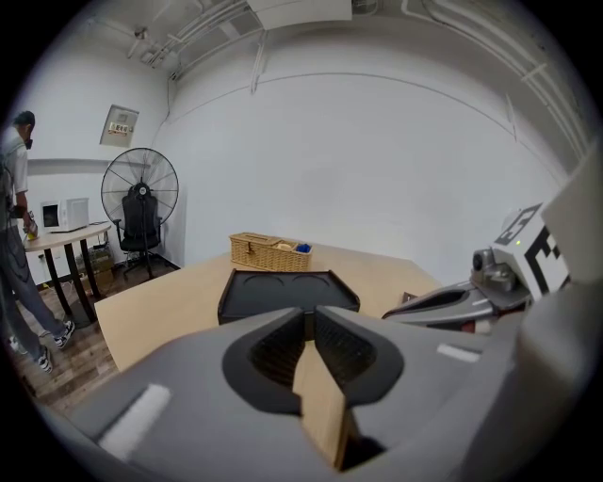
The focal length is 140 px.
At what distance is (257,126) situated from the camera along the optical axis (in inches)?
37.17

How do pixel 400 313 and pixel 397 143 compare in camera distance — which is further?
pixel 397 143

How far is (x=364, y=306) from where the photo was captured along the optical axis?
1.129 feet

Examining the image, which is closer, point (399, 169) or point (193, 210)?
point (399, 169)

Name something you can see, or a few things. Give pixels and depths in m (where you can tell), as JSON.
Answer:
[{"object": "box", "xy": [287, 293], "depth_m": 0.258}, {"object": "fan", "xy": [139, 187]}, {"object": "person", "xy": [14, 234]}]

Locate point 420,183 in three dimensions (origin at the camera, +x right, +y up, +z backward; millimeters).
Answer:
(758, 371, -730)

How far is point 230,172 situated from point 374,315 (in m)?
1.352

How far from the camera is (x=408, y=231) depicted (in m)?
0.807

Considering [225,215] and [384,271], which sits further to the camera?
[225,215]

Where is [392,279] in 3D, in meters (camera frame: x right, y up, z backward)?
(0.371, -0.163, -0.526)

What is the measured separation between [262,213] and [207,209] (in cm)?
63.6

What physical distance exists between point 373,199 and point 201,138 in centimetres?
174.6

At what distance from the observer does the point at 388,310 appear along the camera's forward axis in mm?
326

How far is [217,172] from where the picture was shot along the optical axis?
1114 mm

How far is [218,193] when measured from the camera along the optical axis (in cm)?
114.3

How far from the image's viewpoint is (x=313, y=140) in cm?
86.2

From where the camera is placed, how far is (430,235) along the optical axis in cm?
76.8

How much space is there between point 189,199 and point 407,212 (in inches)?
77.63
